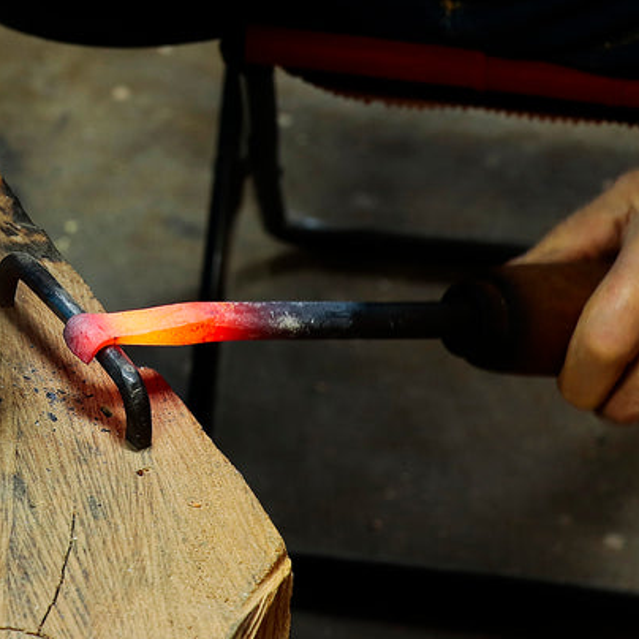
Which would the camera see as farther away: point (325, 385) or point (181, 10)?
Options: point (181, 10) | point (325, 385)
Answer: point (325, 385)
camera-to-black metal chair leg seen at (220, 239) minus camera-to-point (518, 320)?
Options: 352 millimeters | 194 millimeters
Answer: 352 millimeters
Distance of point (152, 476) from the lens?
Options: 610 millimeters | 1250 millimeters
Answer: 610 millimeters
